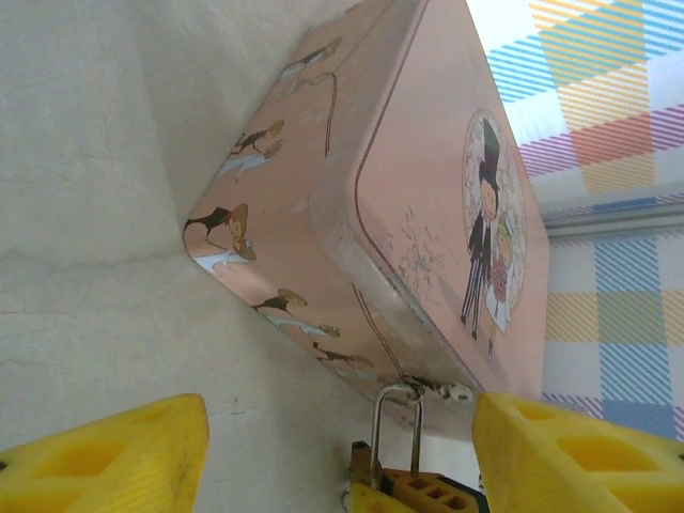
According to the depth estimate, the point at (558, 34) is 0.43 m from the camera.
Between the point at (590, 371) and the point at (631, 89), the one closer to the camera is the point at (631, 89).
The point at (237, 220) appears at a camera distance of 0.15 m.
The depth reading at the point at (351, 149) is 0.13 m.
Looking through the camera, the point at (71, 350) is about 0.14 m away.
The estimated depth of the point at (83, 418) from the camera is 0.14 m.
